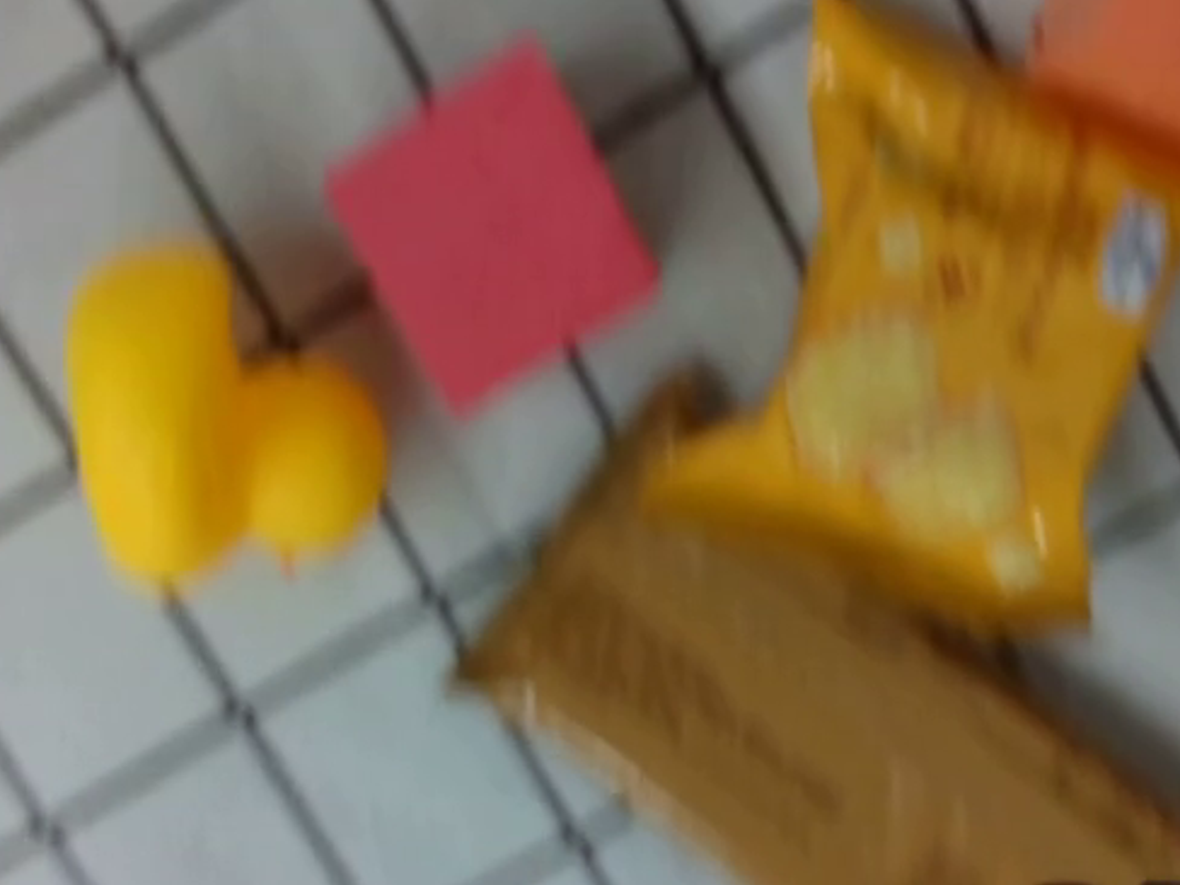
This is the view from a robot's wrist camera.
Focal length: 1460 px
Operator: If this photo were flipped vertically, top to bottom, would the pink block at x=489, y=230 be on the left or right side of the packet at x=999, y=255?
Robot: Left.
Operator: Does the pink block at x=489, y=230 sit sideways between the packet at x=999, y=255 and the image's right edge?
Robot: No.
